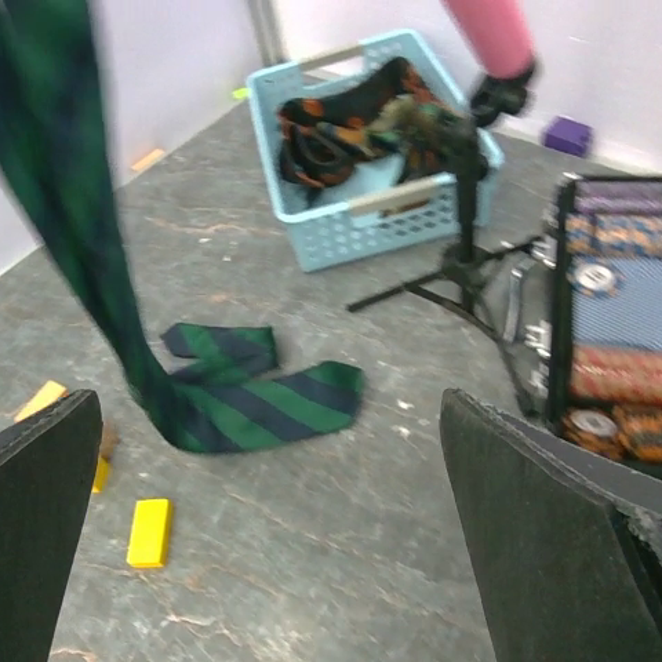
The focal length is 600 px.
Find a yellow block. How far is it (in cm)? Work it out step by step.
Position in the image: (155, 509)
Edges: (146, 567), (152, 500)
Span in the image = sqrt((152 - 146)^2 + (567 - 500)^2) = 67 px
Physical span ≈ 5.1 cm
Distance = focal length * physical span / span in the image = 600 * 5.1 / 67 = 45.7 cm
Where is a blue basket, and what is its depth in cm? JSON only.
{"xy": [341, 233], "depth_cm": 56.9}
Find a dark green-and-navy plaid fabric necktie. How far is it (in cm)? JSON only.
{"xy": [243, 417], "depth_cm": 51.0}
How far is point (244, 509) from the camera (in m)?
0.467
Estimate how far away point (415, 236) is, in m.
0.587
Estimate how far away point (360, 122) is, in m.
0.690
